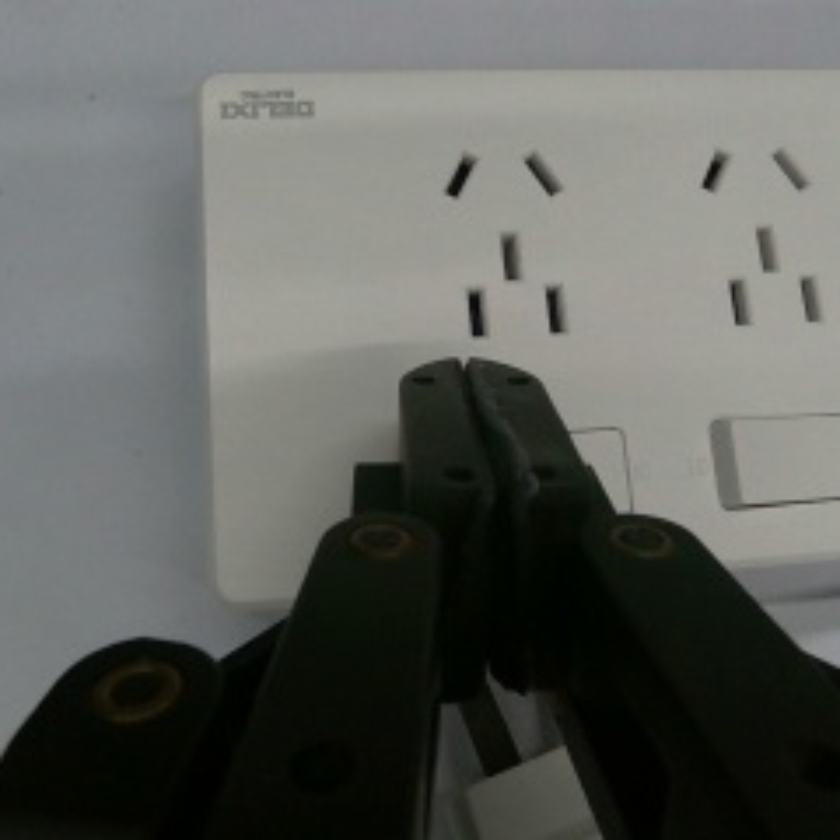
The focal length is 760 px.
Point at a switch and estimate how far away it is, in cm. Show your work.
Position in the image: (796, 460)
Edge pixels: (797, 419), (805, 503)
Size in the image = sqrt((805 - 797)**2 + (503 - 419)**2) = 84 px
Actual size ~ 1.3 cm
Depth = focal length * actual size / size in the image = 760 * 1.3 / 84 = 11.8 cm
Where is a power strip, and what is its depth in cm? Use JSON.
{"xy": [806, 271], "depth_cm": 12.5}
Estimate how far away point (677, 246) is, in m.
0.123
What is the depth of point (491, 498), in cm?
7.7
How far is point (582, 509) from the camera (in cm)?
7.5
